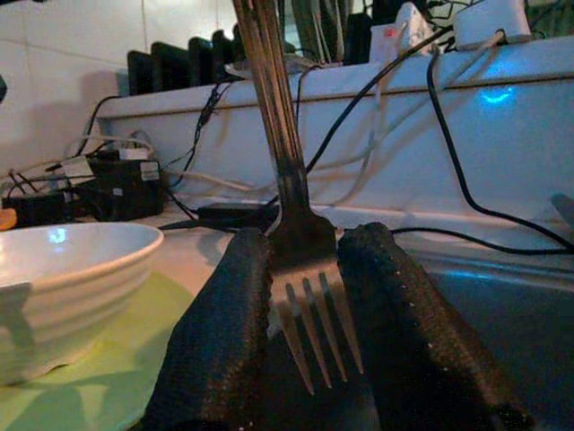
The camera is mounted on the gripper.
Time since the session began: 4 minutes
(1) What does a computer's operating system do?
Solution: It manages the computer's hardware and lets other programs run on it.
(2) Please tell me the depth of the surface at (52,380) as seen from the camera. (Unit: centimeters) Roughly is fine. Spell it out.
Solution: Nineteen centimetres
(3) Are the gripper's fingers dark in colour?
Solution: Yes, they are dark.
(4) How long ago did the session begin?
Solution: The session began 4 minutes ago.
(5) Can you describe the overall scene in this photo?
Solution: A metal fork is held upright with its tines pointing down between two dark gripper fingers. A white bowl sits on a green surface to the left. Behind them, black and white cables run along a pale ledge and wall with some dark boxes nearby.
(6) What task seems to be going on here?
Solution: Picking up or moving a fork
